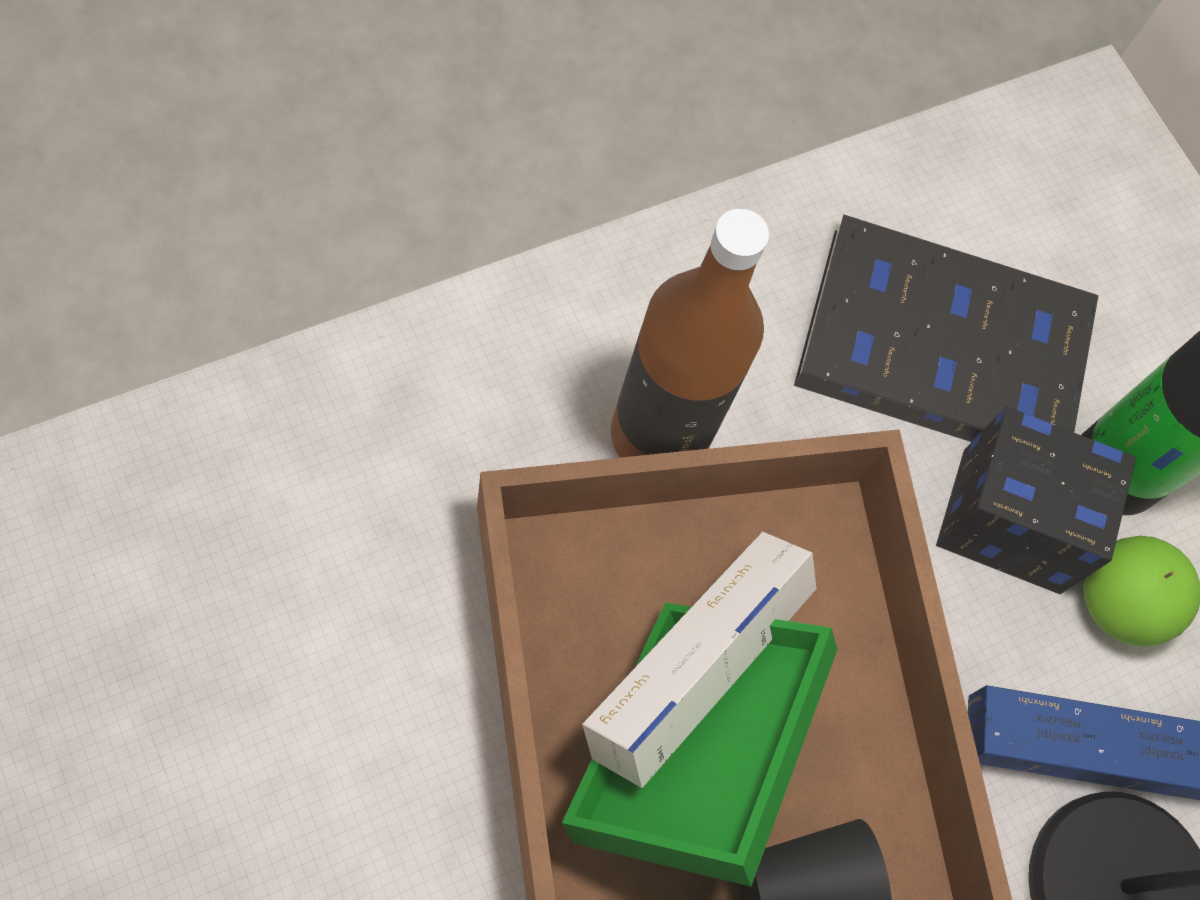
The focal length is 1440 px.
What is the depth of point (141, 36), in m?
1.949
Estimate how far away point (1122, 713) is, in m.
1.005
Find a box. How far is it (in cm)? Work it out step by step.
Pixel: (1037, 501)
Edges: (957, 471), (1117, 533)
Span in the image = √((1117 − 957)² + (533 − 471)²) = 172 px
Real span ≈ 12.6 cm
Distance from the camera = focal length × real span / span in the image = 1440 × 12.6 / 172 = 105.5 cm
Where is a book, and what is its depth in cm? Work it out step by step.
Pixel: (943, 334)
Edges: (817, 299), (1082, 383)
Span in the image = √((1082 − 817)² + (383 − 299)²) = 278 px
Real span ≈ 21.5 cm
Distance from the camera = focal length × real span / span in the image = 1440 × 21.5 / 278 = 111.4 cm
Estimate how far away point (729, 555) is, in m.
1.050
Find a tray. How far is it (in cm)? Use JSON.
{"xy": [715, 766], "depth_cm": 92.6}
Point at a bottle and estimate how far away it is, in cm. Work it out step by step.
Pixel: (694, 347)
Edges: (643, 320), (754, 357)
Span in the image = √((754 − 643)² + (357 − 320)²) = 117 px
Real span ≈ 7.3 cm
Distance from the camera = focal length × real span / span in the image = 1440 × 7.3 / 117 = 89.8 cm
